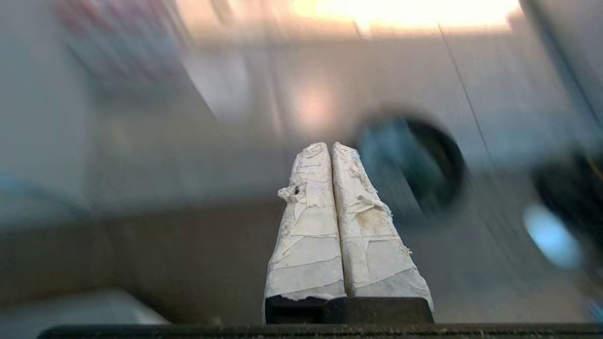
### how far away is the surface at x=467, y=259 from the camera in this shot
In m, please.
0.829

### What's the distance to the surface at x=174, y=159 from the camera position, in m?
0.824

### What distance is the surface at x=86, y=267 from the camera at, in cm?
72.3

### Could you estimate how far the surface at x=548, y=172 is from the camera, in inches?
37.4

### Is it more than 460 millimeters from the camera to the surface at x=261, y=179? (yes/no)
Yes

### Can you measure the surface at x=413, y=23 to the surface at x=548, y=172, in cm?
66.2

